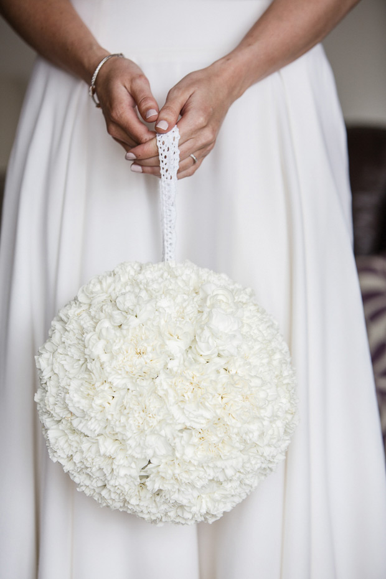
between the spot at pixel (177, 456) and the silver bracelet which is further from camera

The silver bracelet

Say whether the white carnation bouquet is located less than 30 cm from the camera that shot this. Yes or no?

No

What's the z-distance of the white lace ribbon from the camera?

82.8 cm

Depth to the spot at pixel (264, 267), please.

91.5 cm

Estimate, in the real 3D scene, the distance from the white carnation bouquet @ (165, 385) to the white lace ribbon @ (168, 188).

22.9 cm

